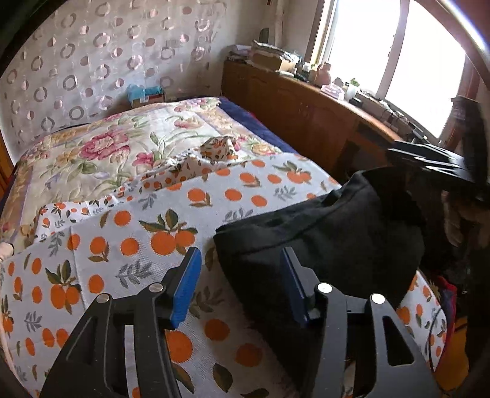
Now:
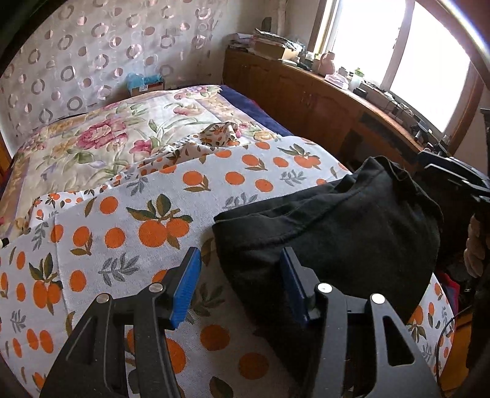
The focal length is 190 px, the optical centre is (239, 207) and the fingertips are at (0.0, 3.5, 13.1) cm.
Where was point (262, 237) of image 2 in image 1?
[256, 244]
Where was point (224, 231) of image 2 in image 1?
[224, 241]
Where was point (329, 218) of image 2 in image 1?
[316, 229]
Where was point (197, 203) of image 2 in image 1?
[201, 217]
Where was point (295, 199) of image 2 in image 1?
[286, 213]
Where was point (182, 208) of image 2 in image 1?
[188, 221]
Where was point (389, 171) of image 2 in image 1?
[373, 186]
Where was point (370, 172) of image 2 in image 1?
[354, 187]
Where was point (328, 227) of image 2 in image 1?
[315, 237]
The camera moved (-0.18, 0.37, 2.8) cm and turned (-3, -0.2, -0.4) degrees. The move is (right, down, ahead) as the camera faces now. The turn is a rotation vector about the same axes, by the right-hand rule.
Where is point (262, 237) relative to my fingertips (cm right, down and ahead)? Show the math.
Same point in image 1: (256, 244)
Lens distortion: small
Without the rotation = (256, 244) rotated by (3, 0.2, 0.4) degrees = (256, 234)
Disparity in x = 256 - 262 = -6 px, too small to triangulate
Depth ≈ 13.3 cm
Right of the camera = (x - centre x) × depth / focal length = (262 - 239) × 13.3 / 190 = 1.6 cm
Down from the camera = (y - centre y) × depth / focal length = (237 - 207) × 13.3 / 190 = 2.1 cm
Offset = (right, down, depth) - fingertips = (1.6, 2.1, 13.3) - (0.0, 3.5, 13.1) = (1.6, -1.4, 0.2) cm
If I closed now, would that point be between the fingertips? maybe
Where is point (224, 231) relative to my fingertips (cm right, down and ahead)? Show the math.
Same point in image 1: (224, 241)
Lens distortion: small
Without the rotation = (224, 241) rotated by (3, 0.2, 0.4) degrees = (225, 231)
Disparity in x = 225 - 224 = 1 px, too small to triangulate
Depth ≈ 13.9 cm
Right of the camera = (x - centre x) × depth / focal length = (224 - 239) × 13.9 / 190 = -1.1 cm
Down from the camera = (y - centre y) × depth / focal length = (231 - 207) × 13.9 / 190 = 1.8 cm
Offset = (right, down, depth) - fingertips = (-1.1, 1.8, 13.9) - (0.0, 3.5, 13.1) = (-1.1, -1.7, 0.8) cm
If I closed now, would that point be between the fingertips? maybe
